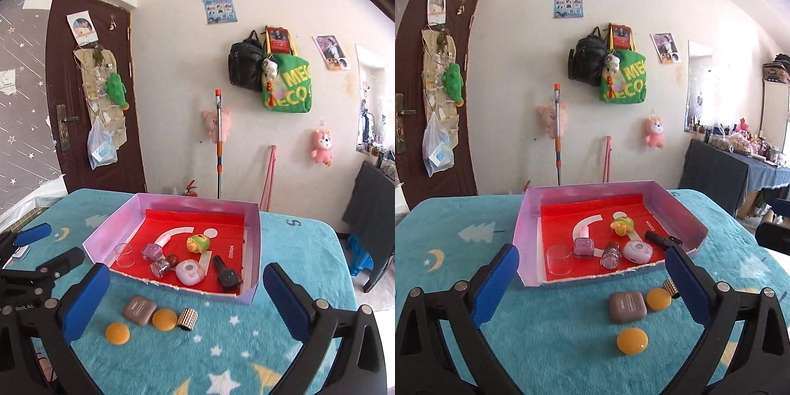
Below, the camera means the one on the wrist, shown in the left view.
farther from camera (the grey-brown case at (139, 310) vs point (75, 80))	point (75, 80)
more distant of point (131, 278) / point (331, 219)	point (331, 219)
greater camera distance (point (269, 309), point (305, 71))	point (305, 71)
measured distance the studded silver cylinder at (188, 318) to point (75, 80)	1174 millimetres
sensor-to-studded silver cylinder at (188, 318) distance	221 millimetres
